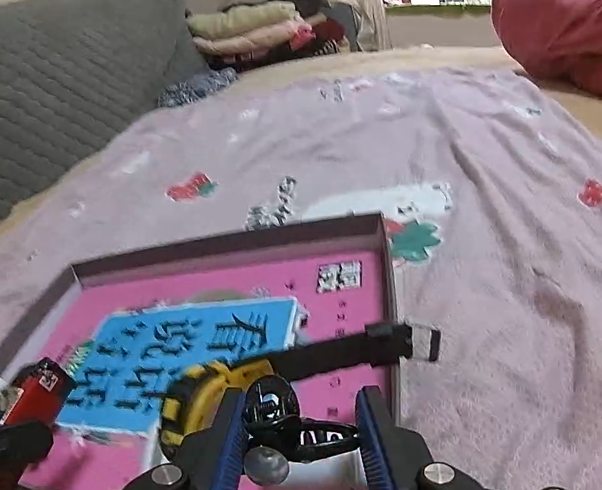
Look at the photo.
Please tell me the depth of the spot at 437,175 as seen from the camera. No need to be exact. Answer in a sentence. -> Measured from the camera, the spot at 437,175 is 404mm away.
Please tell me the depth of the spot at 360,63 as seen from the camera. No need to be exact. Answer in a sentence. -> Measured from the camera, the spot at 360,63 is 1248mm away.
Please tell me the depth of the spot at 404,476 as seen from the camera. No need to be exact. Answer in a sentence. -> Measured from the camera, the spot at 404,476 is 72mm away.
Please tell me the depth of the spot at 427,208 as seen from the camera. No need to be exact. Answer in a sentence. -> Measured from the camera, the spot at 427,208 is 352mm away.
Please tell me the depth of the spot at 464,412 as seen from the camera. No need to be exact. Answer in a sentence. -> Measured from the camera, the spot at 464,412 is 165mm away.
Please tell me the depth of the spot at 380,133 as seen from the camera. No need to be exact. Answer in a sentence. -> Measured from the camera, the spot at 380,133 is 530mm away.
What depth would a depth sensor at the camera report for the spot at 382,33? No need to be exact. Answer in a sentence. -> The spot at 382,33 lies at roughly 2348mm from the camera.
